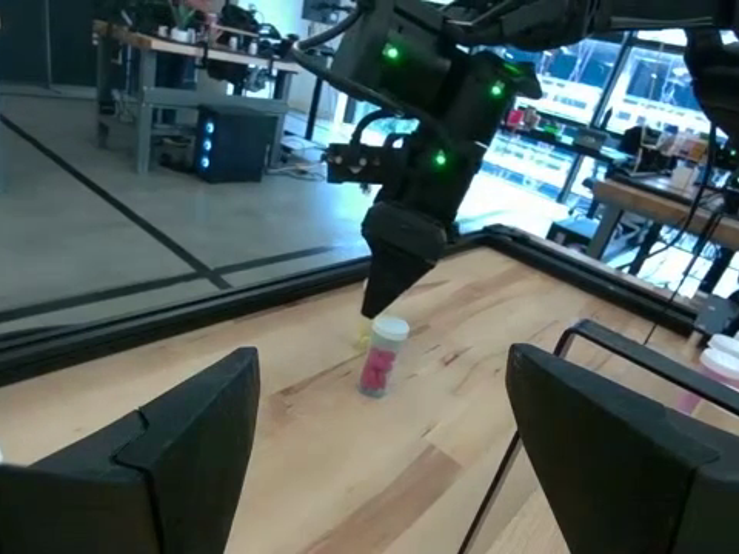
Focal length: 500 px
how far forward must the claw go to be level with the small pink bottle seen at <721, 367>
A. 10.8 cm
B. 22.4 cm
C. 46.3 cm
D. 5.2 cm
B. 22.4 cm
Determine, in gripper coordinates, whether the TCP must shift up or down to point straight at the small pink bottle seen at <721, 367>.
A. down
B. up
A. down
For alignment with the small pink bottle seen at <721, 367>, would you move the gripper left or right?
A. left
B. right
B. right
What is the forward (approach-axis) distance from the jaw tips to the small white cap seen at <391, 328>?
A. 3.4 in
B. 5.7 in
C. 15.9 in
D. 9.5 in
D. 9.5 in
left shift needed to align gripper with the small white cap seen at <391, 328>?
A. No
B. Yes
A. No
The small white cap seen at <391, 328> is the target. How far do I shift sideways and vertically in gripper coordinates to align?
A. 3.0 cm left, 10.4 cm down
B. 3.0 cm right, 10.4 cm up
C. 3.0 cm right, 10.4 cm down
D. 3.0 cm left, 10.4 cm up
C. 3.0 cm right, 10.4 cm down
